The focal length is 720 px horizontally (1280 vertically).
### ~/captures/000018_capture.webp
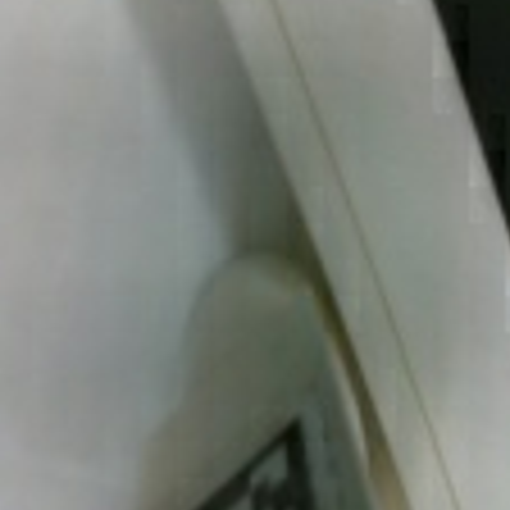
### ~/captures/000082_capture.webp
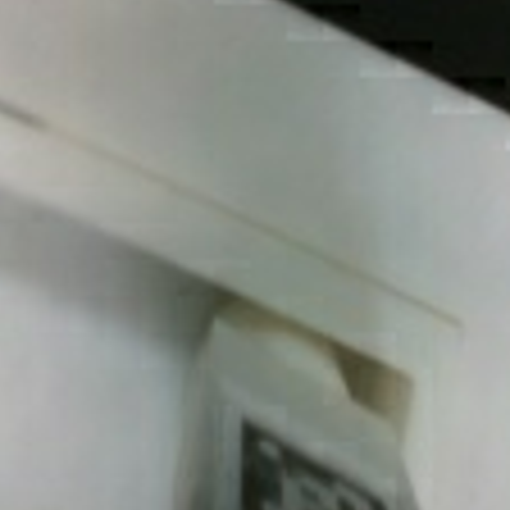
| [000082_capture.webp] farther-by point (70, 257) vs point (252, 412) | 4.1 cm |
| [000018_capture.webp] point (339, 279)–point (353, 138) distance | 1.3 cm |
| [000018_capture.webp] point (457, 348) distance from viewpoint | 11.5 cm |
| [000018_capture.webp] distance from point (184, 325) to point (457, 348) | 5.2 cm |
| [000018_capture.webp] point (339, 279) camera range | 11.2 cm |
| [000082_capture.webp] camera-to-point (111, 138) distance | 10.9 cm |
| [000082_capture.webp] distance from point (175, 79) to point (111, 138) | 1.1 cm |
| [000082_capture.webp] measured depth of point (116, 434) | 14.1 cm |
